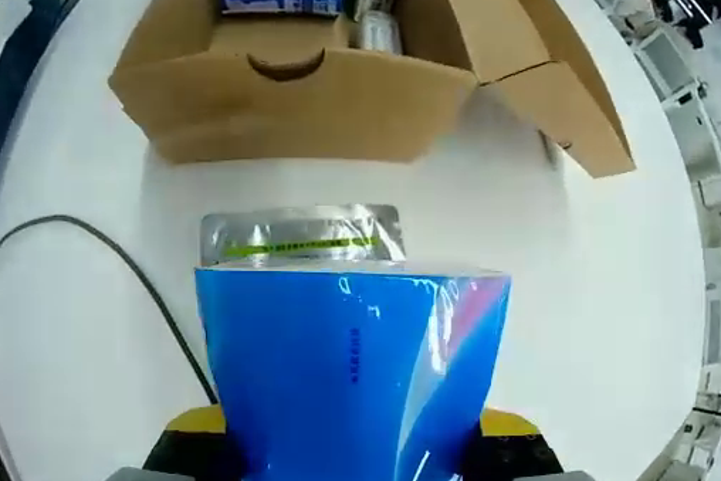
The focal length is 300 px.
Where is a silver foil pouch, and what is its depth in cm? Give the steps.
Position in the image: (301, 234)
Edges: (198, 237), (401, 231)
Size in pixels = √((401 - 198)² + (237 - 231)²) = 203 px
True size ≈ 11.5 cm
Distance = focal length · true size / size in pixels = 300 · 11.5 / 203 = 17.0 cm
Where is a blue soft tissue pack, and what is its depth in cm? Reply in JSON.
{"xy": [348, 406], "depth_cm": 6.8}
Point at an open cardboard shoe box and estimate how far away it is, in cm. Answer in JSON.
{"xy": [293, 94], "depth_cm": 10.1}
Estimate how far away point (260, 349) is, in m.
0.069
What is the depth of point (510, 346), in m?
0.176
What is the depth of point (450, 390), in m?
0.072
